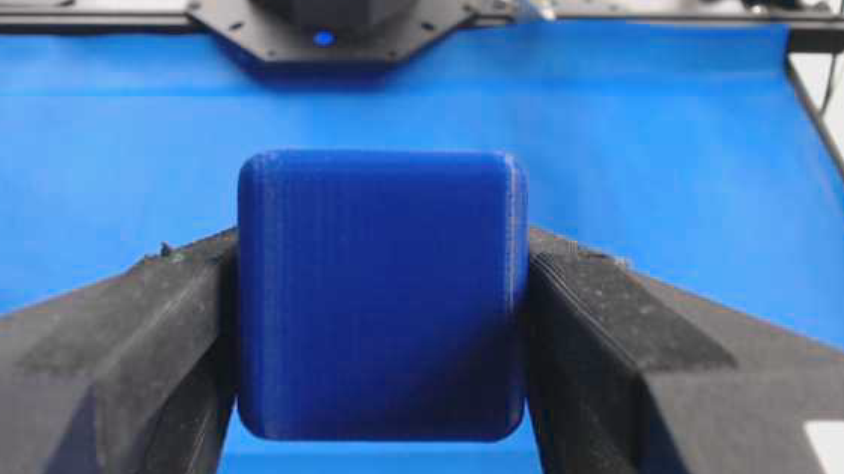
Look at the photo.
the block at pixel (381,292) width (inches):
1.4
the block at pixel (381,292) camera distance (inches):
4.4
